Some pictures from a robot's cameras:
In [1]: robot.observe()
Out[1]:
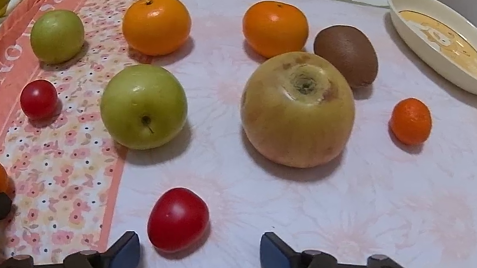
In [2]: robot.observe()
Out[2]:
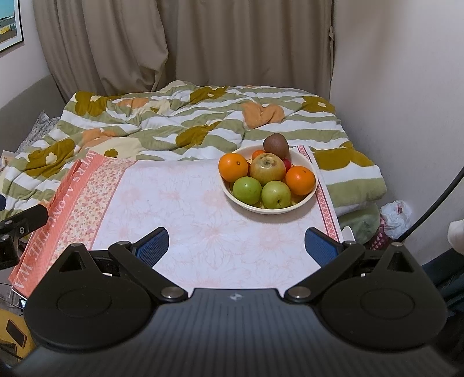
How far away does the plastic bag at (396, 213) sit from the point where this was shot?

Its depth is about 66.3 cm.

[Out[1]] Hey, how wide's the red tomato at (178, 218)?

Around 3.2 cm across.

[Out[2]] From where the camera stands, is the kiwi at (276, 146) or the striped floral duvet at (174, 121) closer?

The kiwi is closer.

